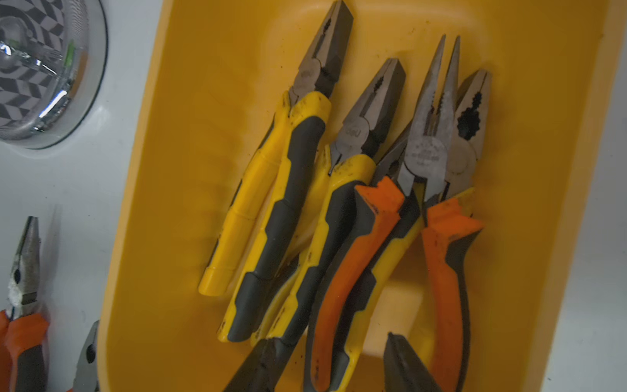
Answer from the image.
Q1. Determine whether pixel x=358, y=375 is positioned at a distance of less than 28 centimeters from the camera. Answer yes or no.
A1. yes

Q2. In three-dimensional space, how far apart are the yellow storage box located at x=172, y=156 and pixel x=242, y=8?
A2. roughly 9.0 centimeters

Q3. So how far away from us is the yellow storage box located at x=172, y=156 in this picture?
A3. roughly 13.0 centimeters

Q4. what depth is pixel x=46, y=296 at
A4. roughly 21.4 centimeters

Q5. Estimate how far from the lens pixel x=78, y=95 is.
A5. roughly 21.1 centimeters

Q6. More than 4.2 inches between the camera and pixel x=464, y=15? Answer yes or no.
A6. yes

